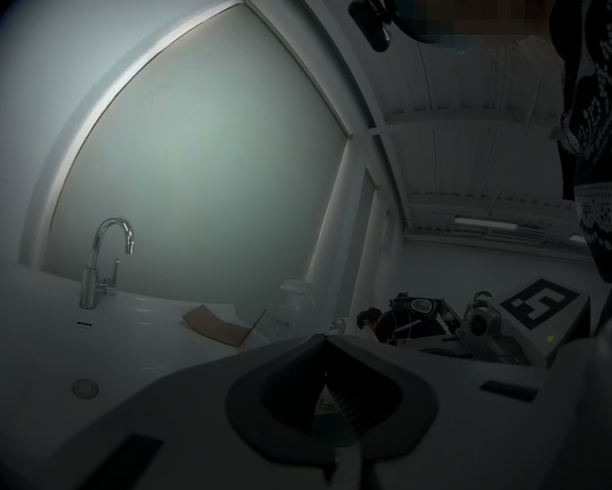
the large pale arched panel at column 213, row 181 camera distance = 2.4 feet.
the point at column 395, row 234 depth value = 9.1 feet.
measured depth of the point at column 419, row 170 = 6.6 feet.
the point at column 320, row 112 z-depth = 4.0 feet.
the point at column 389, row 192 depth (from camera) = 7.6 feet.
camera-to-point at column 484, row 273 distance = 7.5 feet.
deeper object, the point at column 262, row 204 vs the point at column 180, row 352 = The point at column 262, row 204.
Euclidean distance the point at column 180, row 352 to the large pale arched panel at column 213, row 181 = 2.2 feet.
